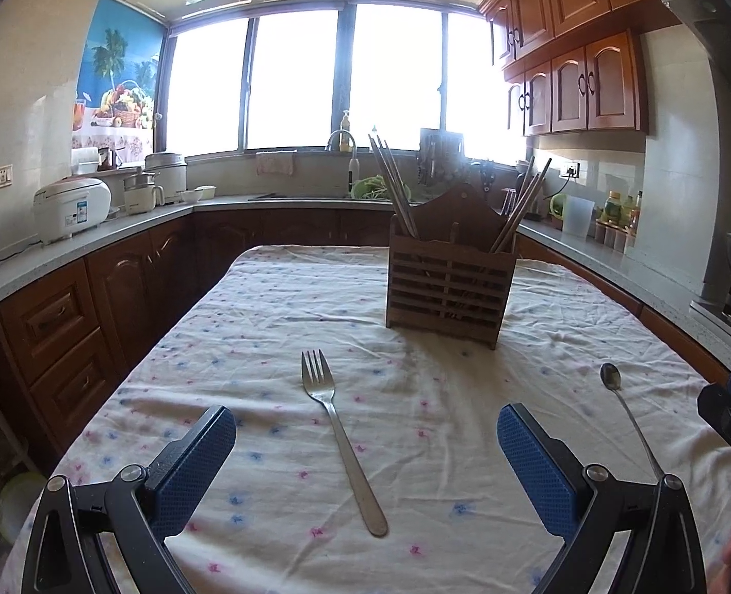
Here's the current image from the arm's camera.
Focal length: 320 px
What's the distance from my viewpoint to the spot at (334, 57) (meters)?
1.709

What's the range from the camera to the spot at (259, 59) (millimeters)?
1697

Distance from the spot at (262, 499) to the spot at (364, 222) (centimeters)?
131.2

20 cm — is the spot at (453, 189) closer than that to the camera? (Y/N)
N

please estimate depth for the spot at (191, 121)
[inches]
71.8

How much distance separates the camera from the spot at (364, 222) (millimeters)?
1394

